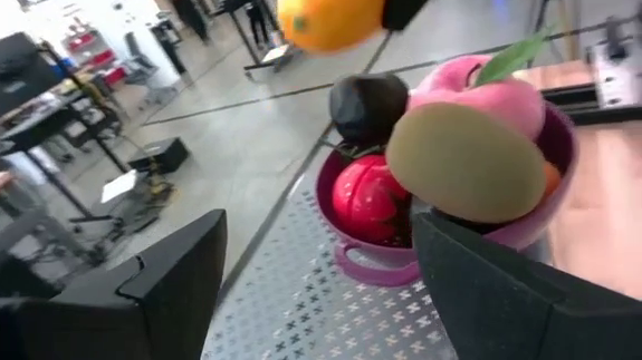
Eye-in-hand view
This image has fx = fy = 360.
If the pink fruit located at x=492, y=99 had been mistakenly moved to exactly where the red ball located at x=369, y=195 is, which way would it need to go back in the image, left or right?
Right.

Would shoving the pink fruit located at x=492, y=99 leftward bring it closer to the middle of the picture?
Yes.

